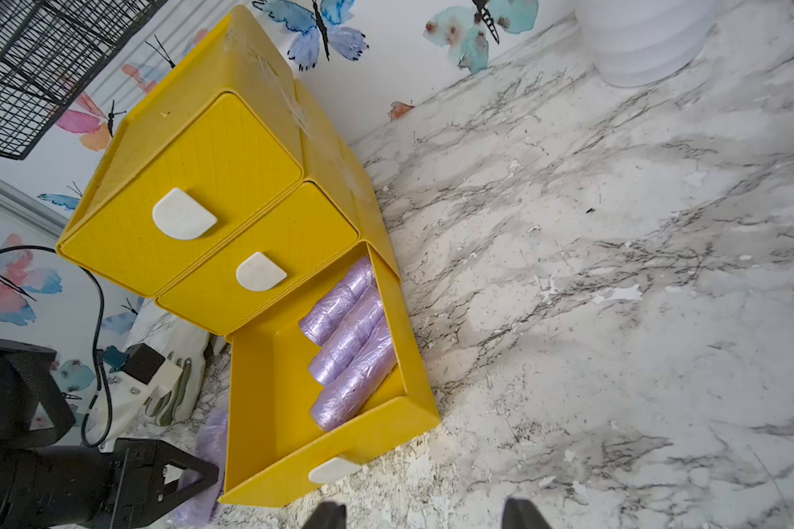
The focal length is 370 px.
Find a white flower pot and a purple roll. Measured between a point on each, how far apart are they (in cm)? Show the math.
White flower pot: at (646, 28), depth ≈ 31.1 cm
Purple roll: at (318, 325), depth ≈ 38.3 cm
Offset in the image plane ≈ 37.9 cm
Depth offset = 38.3 - 31.1 = 7.2 cm
Straight-line distance = √(offset in the image plane² + depth offset²) = √(37.9² + 7.2²) = 38.6 cm
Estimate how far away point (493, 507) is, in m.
0.259
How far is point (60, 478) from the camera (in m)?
0.269
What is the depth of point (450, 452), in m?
0.293
